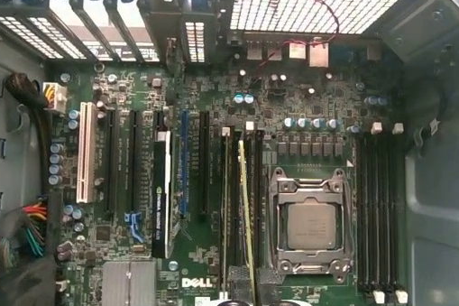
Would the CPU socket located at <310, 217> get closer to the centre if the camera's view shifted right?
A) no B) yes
B
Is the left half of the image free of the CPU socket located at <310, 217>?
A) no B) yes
B
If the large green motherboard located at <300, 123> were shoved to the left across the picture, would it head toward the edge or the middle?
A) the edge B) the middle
B
